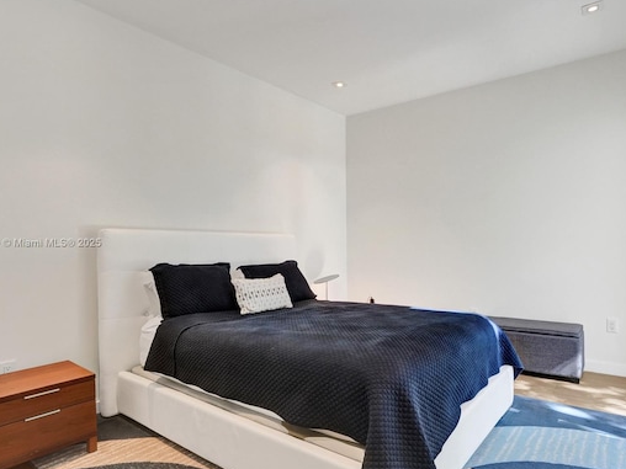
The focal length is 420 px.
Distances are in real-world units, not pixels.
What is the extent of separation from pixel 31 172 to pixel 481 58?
3581mm

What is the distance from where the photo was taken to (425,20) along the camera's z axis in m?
3.06

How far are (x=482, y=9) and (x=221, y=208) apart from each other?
261cm

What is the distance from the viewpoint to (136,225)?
3.22m

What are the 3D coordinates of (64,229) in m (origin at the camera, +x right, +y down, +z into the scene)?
(-1.62, -0.03, 2.85)

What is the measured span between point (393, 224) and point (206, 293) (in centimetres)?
263

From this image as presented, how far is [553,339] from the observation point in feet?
11.0

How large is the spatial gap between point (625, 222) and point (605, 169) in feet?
1.60

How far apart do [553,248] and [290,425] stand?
3114 mm

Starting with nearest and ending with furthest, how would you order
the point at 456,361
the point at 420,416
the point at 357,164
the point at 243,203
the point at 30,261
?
the point at 420,416
the point at 456,361
the point at 30,261
the point at 243,203
the point at 357,164

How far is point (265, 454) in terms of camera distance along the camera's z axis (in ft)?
6.19

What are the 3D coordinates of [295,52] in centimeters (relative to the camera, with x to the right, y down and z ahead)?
(-15, -155, 362)

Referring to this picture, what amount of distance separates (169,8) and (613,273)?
4.09m

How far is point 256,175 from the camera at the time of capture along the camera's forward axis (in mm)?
4219

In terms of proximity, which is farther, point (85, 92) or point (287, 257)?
point (287, 257)

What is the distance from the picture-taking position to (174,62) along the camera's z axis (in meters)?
3.52

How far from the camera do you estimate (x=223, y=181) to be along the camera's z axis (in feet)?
12.8

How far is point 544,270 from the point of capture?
3.84 m

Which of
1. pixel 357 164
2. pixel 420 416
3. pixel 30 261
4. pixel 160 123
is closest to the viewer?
pixel 420 416

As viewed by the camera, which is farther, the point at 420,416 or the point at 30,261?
the point at 30,261

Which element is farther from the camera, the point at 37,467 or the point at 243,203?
the point at 243,203

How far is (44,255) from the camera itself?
2.75 metres

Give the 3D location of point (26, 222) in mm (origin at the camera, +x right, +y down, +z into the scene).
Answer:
(-1750, -73, 2681)
